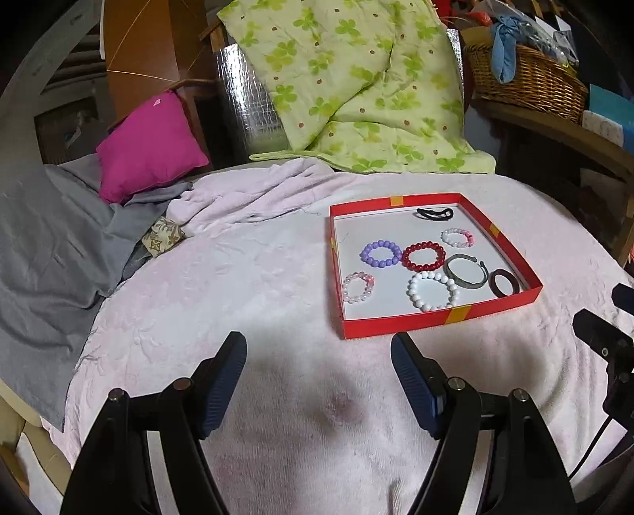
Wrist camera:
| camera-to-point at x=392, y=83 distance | 0.676 m |
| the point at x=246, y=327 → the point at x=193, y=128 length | 0.783 m |
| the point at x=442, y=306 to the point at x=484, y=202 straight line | 0.352 m |
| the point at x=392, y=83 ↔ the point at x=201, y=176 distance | 0.768 m |
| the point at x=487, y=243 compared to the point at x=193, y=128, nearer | the point at x=487, y=243 |
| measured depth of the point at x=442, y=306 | 0.251 m |
